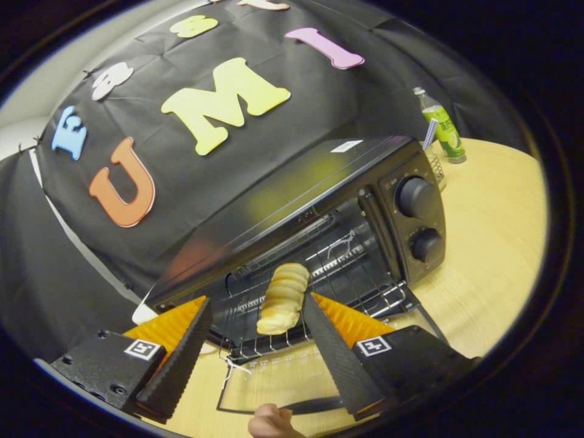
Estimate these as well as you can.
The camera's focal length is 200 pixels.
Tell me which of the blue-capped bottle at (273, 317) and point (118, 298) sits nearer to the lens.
There isn't a blue-capped bottle in this view.

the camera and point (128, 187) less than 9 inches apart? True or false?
false

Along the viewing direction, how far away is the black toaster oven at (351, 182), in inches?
5.4 inches

